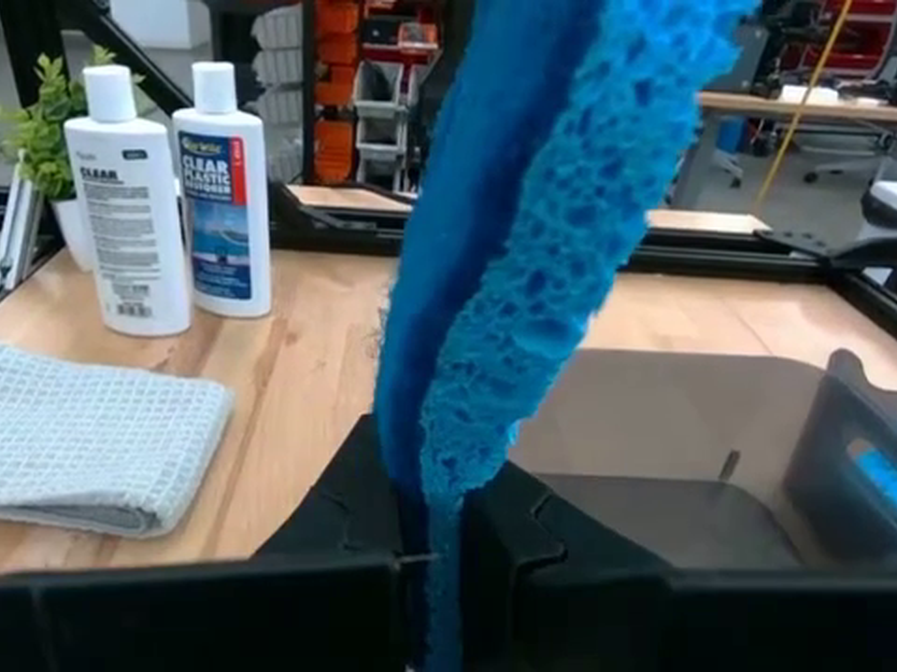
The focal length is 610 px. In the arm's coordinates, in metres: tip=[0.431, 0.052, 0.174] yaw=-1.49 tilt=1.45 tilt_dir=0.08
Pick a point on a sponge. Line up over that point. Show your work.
Sponge: at (546, 245)
Going straight down, the gripper lands: below the image
Error right in the image ≈ 0.008 m
Error up in the image ≈ -0.028 m (measured parallel to the ground, though from here the point appears above the landing spot)
Image right, in the arm's axes = (cos(yaw), sin(yaw)) = (cos(-1.49), sin(-1.49)) = (0.081, -0.997)
Image up, in the arm's axes = (-sin(yaw), cos(yaw)) = (0.997, 0.081)
Move = error right · image right + error up · image up = 0.008 · (0.081, -0.997) + (-0.028) · (0.997, 0.081) = (-0.027, -0.010) m
Target = tip + move = (0.431, 0.052) + (-0.027, -0.010) = (0.404, 0.042) m
Distance to move = √((-0.027)² + (-0.010)²) = 0.029 m
Lined up before the move (within 0.02 m)? 0.029 ≥ 0.02, so no
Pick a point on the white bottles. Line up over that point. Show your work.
White bottles: at (139, 210)
Going straight down, the gripper lands: below the image
Error right in the image ≈ -0.154 m
Error up in the image ≈ 0.296 m
Image right, in the arm's axes = (cos(yaw), sin(yaw)) = (cos(-1.49), sin(-1.49)) = (0.081, -0.997)
Image up, in the arm's axes = (-sin(yaw), cos(yaw)) = (0.997, 0.081)
Move = error right · image right + error up · image up = -0.154 · (0.081, -0.997) + 0.296 · (0.997, 0.081) = (0.283, 0.178) m
Target = tip + move = (0.431, 0.052) + (0.283, 0.178) = (0.714, 0.230) m
Distance to move = √(0.283² + 0.178²) = 0.334 m
Lined up before the move (within 0.02 m)? 0.334 ≥ 0.02, so no
